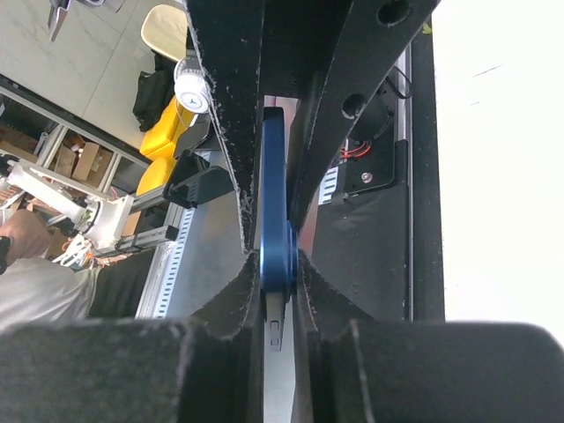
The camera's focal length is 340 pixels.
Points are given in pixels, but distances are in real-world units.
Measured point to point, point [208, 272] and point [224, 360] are 57.5 cm apart.
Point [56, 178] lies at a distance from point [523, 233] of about 250.4 cm.
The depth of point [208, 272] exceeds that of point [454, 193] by 24.3 cm.
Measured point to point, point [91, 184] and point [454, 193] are 256.3 cm apart.
